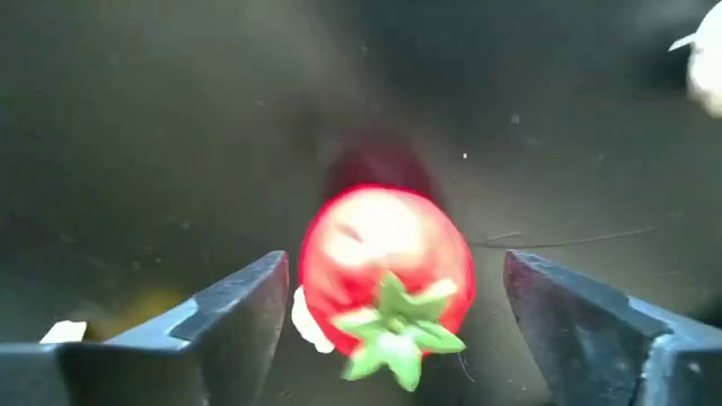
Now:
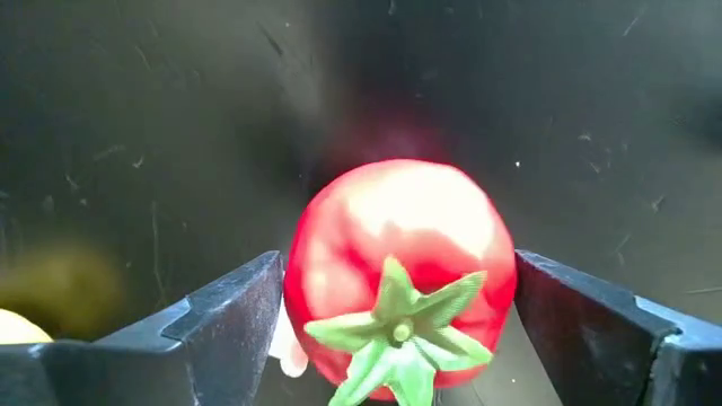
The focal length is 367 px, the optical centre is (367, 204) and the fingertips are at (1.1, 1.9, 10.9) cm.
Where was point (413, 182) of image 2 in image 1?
[377, 212]
